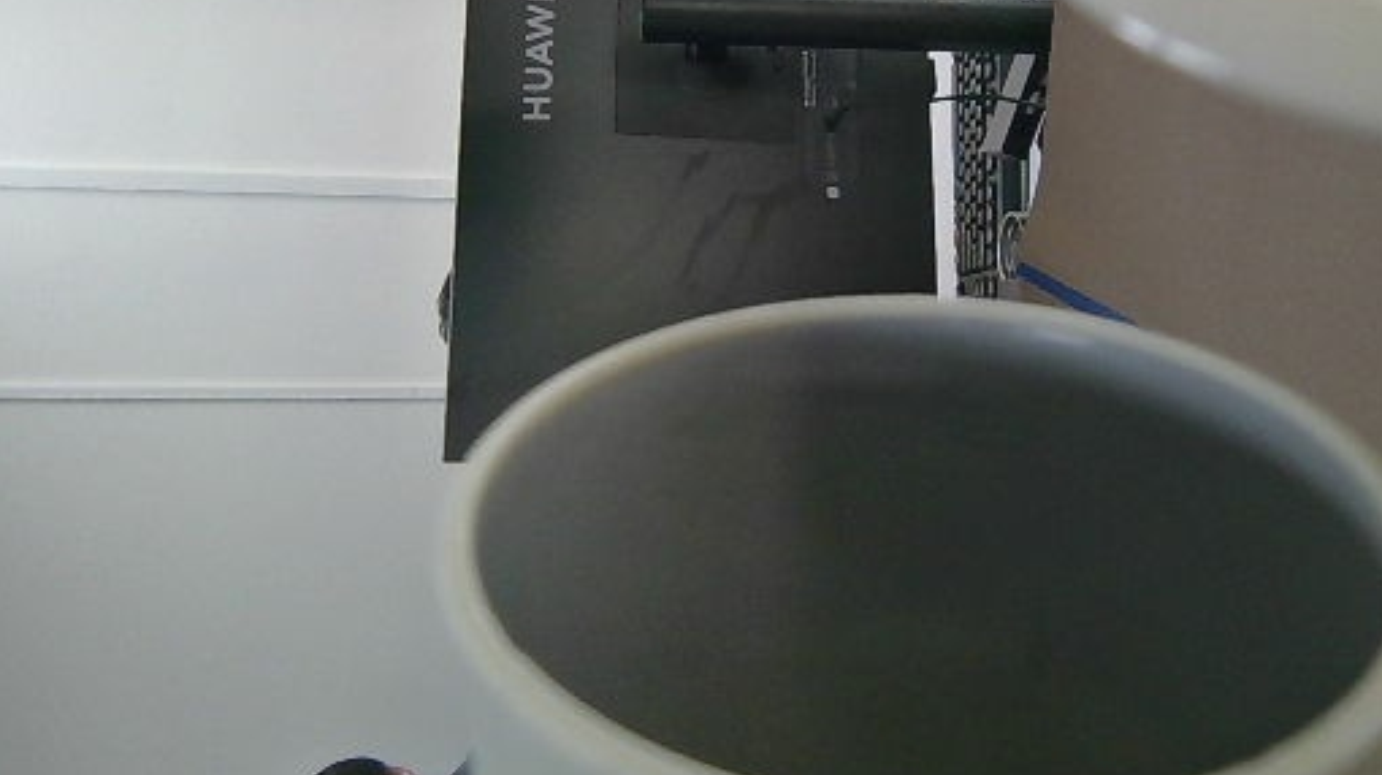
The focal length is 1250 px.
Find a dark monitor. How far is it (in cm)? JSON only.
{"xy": [648, 185], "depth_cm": 81.7}
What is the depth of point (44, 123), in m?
2.44
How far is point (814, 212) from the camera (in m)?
0.84
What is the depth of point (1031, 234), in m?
0.75
